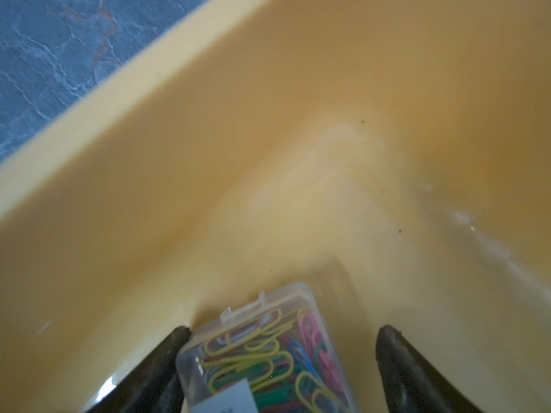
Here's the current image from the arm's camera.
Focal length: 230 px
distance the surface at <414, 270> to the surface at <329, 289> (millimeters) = 40
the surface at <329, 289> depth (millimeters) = 102
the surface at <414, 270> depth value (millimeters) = 102
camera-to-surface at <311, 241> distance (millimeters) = 105
